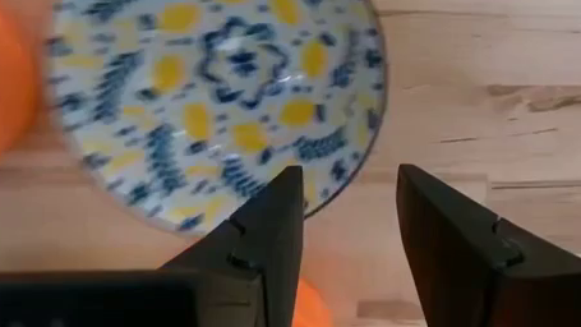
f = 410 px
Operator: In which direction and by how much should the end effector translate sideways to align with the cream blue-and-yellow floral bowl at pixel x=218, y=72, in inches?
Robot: 2.2 to the left
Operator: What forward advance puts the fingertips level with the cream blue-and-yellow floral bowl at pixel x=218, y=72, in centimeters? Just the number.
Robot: 8.3
